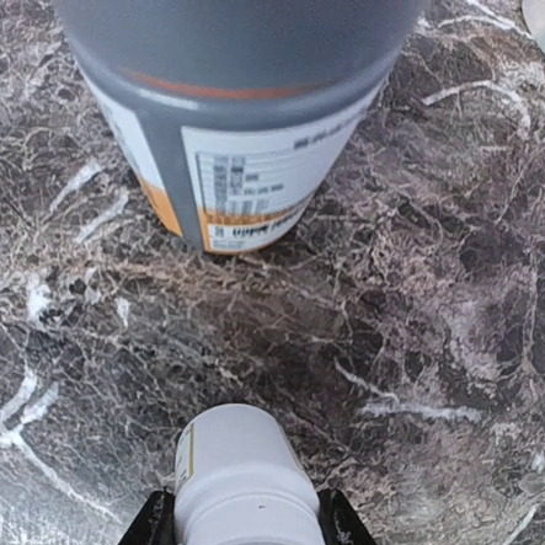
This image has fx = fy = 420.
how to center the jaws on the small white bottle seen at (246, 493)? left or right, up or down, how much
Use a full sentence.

Depth aside, aligning with the small white bottle seen at (246, 493) needs a move of 0.000 metres right and 0.021 metres up.

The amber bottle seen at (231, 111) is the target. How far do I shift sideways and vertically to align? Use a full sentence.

Lining up the fingers on the amber bottle seen at (231, 111) means moving them 0.002 metres left and 0.087 metres up.

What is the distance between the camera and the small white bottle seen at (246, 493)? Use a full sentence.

Along the camera's viewing axis, the small white bottle seen at (246, 493) is 0.074 metres out.

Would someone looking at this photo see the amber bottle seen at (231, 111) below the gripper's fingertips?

No.

